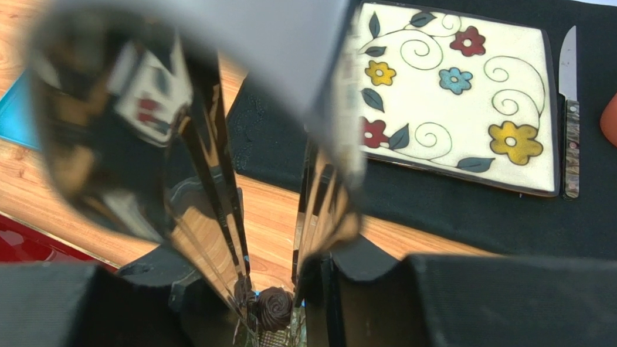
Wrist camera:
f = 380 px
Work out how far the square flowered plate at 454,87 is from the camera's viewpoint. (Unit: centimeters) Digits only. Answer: 39.9
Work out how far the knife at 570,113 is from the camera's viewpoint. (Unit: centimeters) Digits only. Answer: 38.2
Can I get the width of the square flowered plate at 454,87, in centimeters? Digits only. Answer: 19.8
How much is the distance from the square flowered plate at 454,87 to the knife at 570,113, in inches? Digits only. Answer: 4.6
